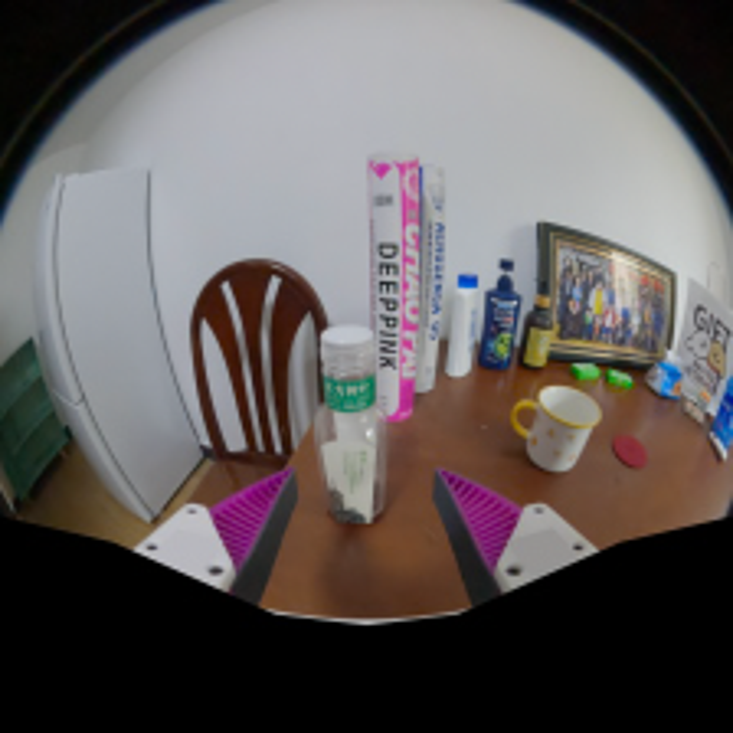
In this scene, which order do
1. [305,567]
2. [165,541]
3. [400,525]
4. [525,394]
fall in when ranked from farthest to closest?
[525,394]
[400,525]
[305,567]
[165,541]

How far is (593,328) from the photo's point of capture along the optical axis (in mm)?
575

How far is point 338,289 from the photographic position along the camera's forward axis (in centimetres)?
75.0

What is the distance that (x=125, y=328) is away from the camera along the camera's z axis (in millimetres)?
790

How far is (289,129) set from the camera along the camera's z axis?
0.56 meters

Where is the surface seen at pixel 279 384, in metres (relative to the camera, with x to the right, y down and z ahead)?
(-0.234, 0.052, 0.730)

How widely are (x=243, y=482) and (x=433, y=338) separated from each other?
2.192 feet

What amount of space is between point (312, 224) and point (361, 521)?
0.69 metres

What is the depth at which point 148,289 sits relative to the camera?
86.4 cm

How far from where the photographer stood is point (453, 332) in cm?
52.9

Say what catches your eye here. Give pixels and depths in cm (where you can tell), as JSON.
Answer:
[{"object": "brown wooden table", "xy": [492, 482]}, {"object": "blue bottle", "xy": [502, 319], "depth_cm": 52.8}, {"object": "green label", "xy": [348, 394], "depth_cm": 21.1}, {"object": "yellow mug", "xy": [557, 427], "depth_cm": 28.5}, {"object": "wooden chair", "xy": [253, 348], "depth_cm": 69.8}, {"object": "tall pink-and-white tube", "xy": [394, 276], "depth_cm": 33.8}]

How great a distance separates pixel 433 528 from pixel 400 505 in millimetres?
48

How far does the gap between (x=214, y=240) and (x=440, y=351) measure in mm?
751

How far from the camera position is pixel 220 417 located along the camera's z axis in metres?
1.07

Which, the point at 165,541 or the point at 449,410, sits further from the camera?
the point at 449,410

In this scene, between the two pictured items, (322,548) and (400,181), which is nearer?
(322,548)

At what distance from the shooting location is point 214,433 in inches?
30.27

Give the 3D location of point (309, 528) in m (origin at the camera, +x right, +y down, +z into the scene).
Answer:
(-0.064, 0.177, 0.269)
